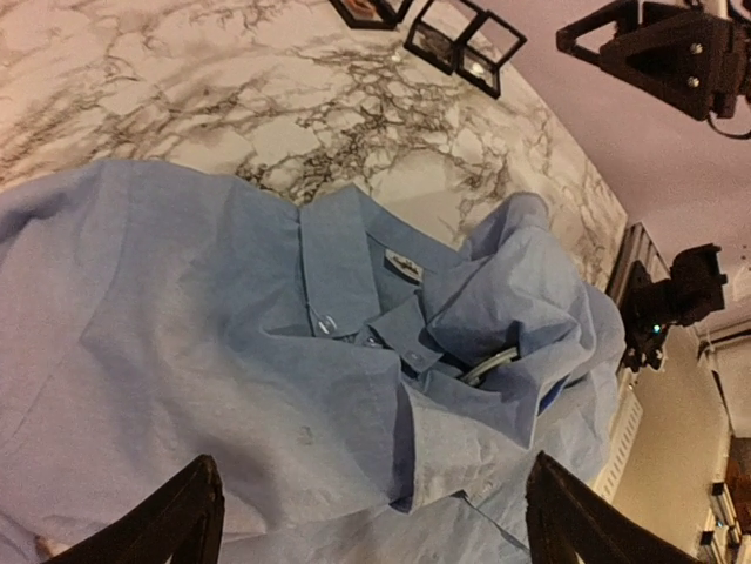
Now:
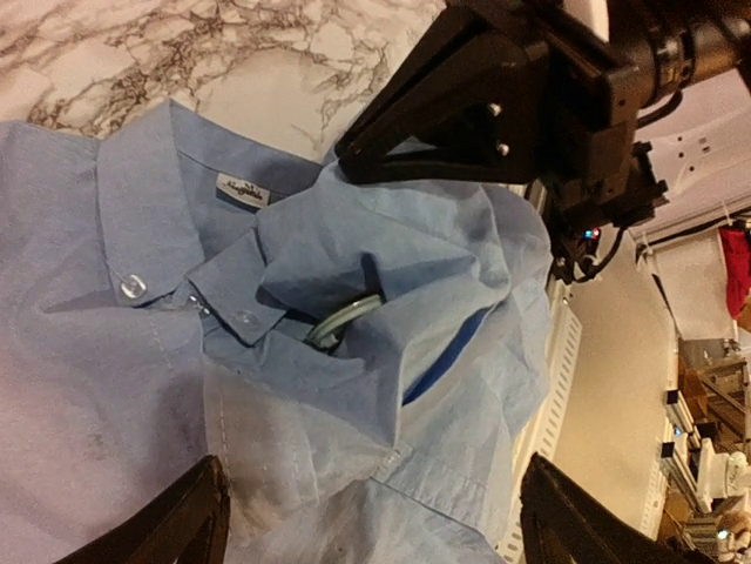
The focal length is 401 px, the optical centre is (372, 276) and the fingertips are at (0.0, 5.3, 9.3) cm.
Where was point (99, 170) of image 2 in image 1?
[302, 231]
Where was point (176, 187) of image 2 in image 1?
[364, 255]
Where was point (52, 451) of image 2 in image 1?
[274, 433]
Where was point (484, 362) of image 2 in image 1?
[563, 424]
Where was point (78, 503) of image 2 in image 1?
[295, 472]
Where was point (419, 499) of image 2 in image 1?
[500, 525]
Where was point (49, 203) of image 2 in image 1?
[260, 249]
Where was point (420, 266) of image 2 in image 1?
[546, 329]
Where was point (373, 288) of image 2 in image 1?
[513, 342]
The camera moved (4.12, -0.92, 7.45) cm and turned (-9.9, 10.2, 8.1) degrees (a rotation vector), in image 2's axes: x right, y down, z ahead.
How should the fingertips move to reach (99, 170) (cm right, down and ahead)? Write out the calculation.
In image 1: (302, 231)
Lens distortion: too large to triangulate
Depth ≈ 16.6 cm
Right of the camera ≈ -13.9 cm
Down from the camera ≈ -5.4 cm
Offset = (right, down, depth) − fingertips = (-13.9, -5.4, 16.6) − (0.0, 5.3, 9.3) = (-13.9, -10.7, 7.3) cm
Between the fingers? no
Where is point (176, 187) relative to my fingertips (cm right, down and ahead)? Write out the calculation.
In image 1: (364, 255)
Lens distortion: too large to triangulate
Depth ≈ 18.0 cm
Right of the camera ≈ -9.7 cm
Down from the camera ≈ -4.4 cm
Offset = (right, down, depth) − fingertips = (-9.7, -4.4, 18.0) − (0.0, 5.3, 9.3) = (-9.7, -9.7, 8.7) cm
Between the fingers? no
